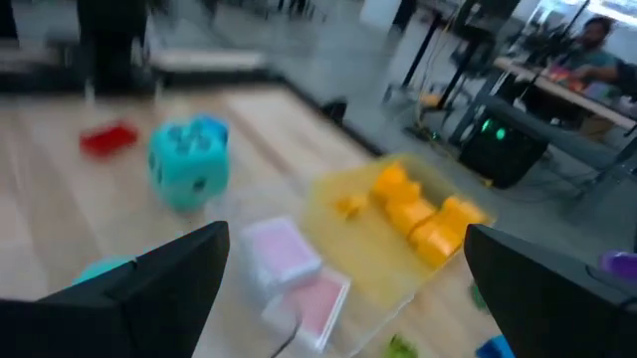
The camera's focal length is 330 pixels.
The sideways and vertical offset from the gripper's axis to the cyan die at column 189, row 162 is 15.9 cm left and 5.5 cm down.
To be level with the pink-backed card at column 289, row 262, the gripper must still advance 19.8 cm.
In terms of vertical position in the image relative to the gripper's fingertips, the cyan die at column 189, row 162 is further up.
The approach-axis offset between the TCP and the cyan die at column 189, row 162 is 25.6 cm.
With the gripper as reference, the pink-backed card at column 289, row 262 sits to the left.
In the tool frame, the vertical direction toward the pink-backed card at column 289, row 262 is down.
